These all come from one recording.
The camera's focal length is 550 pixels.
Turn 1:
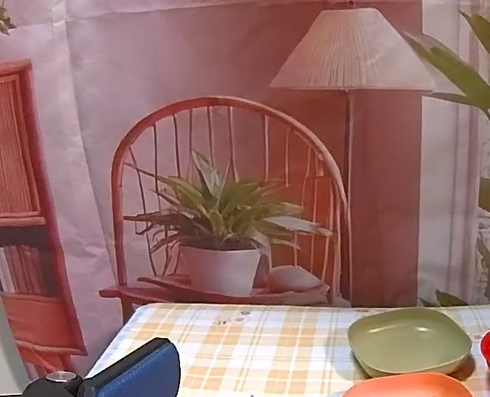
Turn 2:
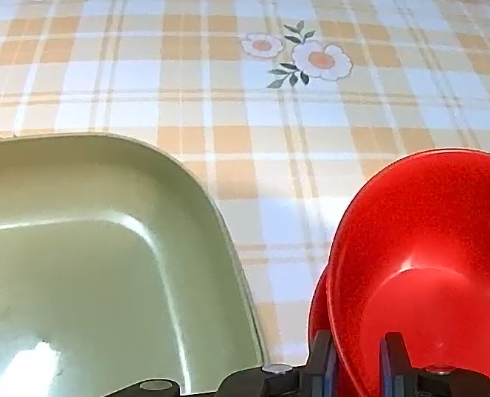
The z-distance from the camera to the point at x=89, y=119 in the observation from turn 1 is 93.6 centimetres.
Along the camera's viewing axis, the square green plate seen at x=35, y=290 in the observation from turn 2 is 20.9 centimetres out.
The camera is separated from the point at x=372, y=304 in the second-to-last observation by 92.2 centimetres.
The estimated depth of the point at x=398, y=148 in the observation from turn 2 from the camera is 30.6 centimetres.
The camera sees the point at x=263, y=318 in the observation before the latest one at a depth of 83.0 centimetres.
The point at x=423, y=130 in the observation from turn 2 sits 31.7 centimetres from the camera.
